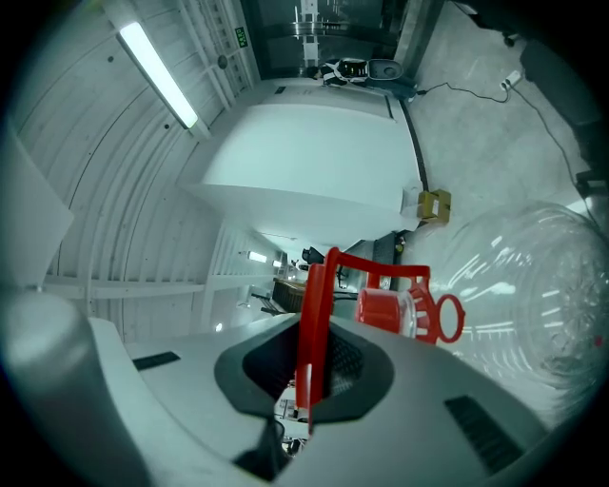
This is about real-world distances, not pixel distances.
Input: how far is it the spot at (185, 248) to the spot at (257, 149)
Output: Just about 1.77m.
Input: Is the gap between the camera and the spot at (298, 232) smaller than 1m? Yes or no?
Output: no
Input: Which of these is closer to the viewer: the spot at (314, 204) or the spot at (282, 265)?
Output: The nearer one is the spot at (314, 204).
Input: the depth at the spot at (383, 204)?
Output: Close to 1.23m.
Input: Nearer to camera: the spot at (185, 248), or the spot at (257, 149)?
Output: Going with the spot at (257, 149).
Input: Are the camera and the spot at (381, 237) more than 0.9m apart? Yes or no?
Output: yes
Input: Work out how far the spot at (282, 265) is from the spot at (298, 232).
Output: Estimated: 4.84m.
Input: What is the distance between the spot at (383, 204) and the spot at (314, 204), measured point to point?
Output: 0.69m or so.
